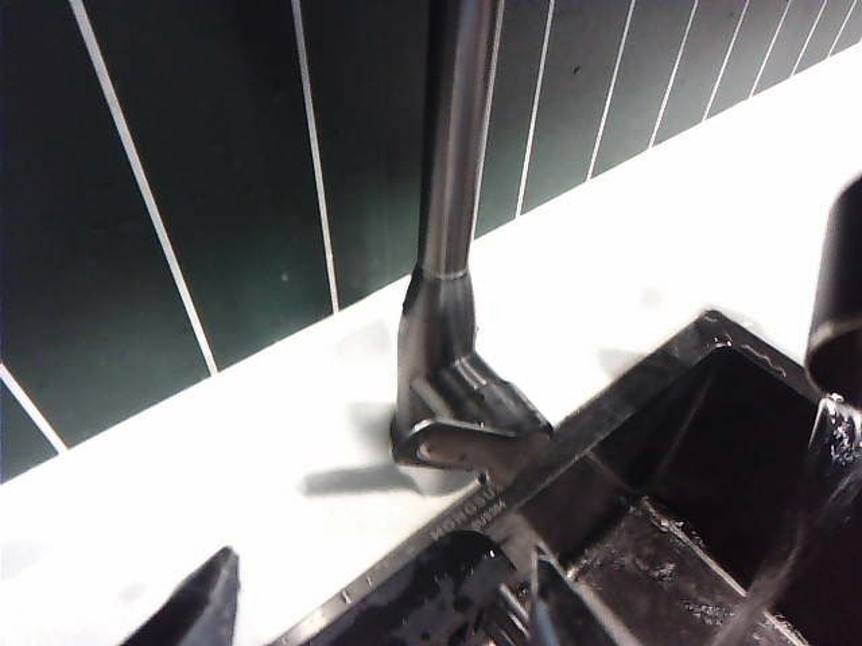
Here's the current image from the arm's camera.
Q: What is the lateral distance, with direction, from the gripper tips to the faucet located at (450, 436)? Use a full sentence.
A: Centering the tool tip on the faucet located at (450, 436) calls for a sideways translation of 11 millimetres right.
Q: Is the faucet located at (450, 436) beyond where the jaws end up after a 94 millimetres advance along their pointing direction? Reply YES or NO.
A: YES
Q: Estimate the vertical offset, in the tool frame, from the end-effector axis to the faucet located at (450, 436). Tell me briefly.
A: Shift 73 millimetres down.
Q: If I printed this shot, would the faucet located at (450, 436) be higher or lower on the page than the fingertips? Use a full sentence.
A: In the shot, the faucet located at (450, 436) appears higher than the fingertips.
